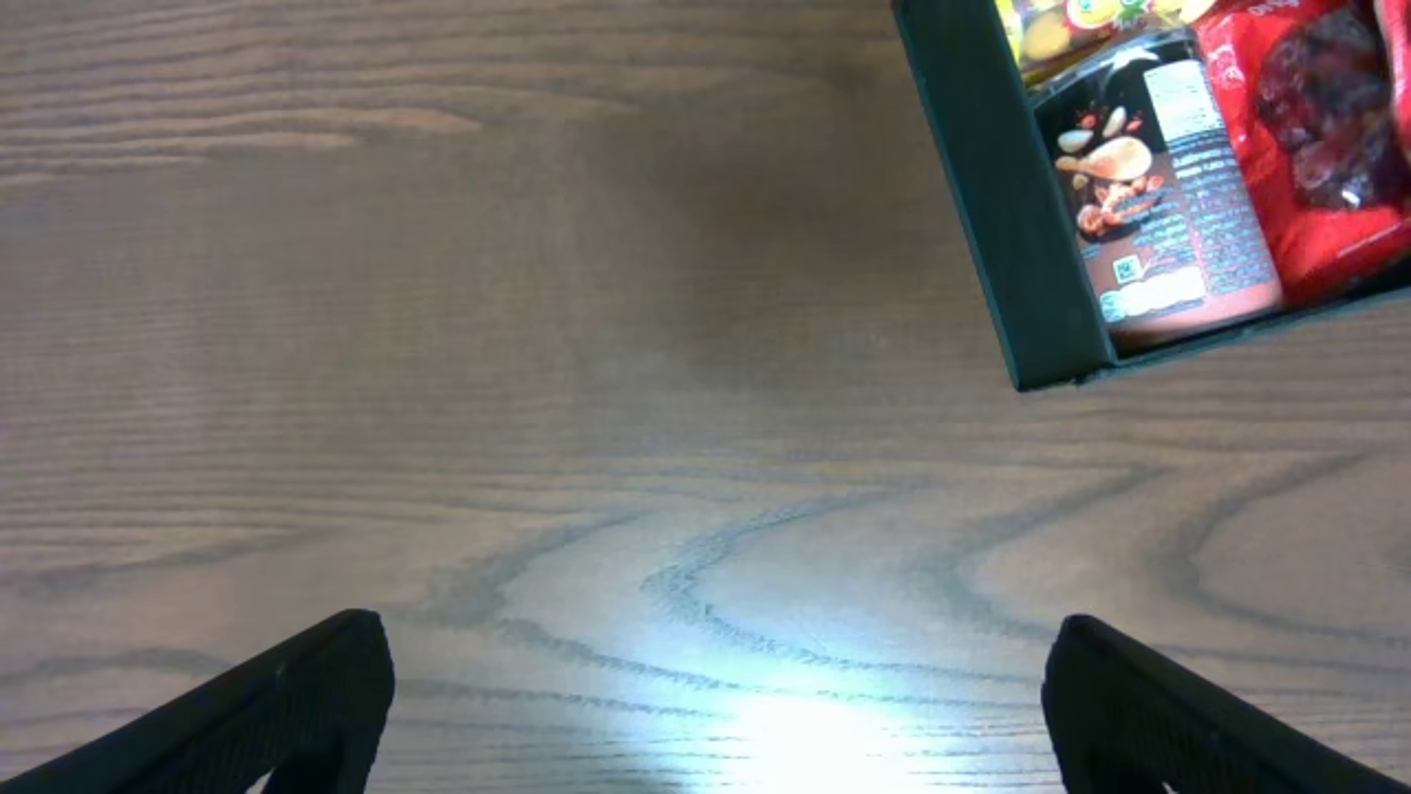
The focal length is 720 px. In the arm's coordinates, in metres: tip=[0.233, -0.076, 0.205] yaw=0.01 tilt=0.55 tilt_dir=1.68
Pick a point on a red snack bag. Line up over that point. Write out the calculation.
Red snack bag: pixel (1295, 58)
Where the gripper would land: (739, 521)
Error right in the picture ≈ 0.201 m
Error up in the picture ≈ 0.171 m
Picture right, in the arm's axes = (cos(yaw), sin(yaw)) = (cos(0.01), sin(0.01)) = (1.000, 0.010)
Picture up, in the arm's axes = (-sin(yaw), cos(yaw)) = (-0.010, 1.000)
Move = error right * picture right + error up * picture up = 0.201 * (1.000, 0.010) + 0.171 * (-0.010, 1.000) = (0.199, 0.173) m
Goal = tip + move = (0.233, -0.076) + (0.199, 0.173) = (0.432, 0.097) m
Distance to move = sqrt(0.199^2 + 0.173^2) = 0.264 m
Lined up to begin with (within 0.02 m)? 0.264 >= 0.02, so no
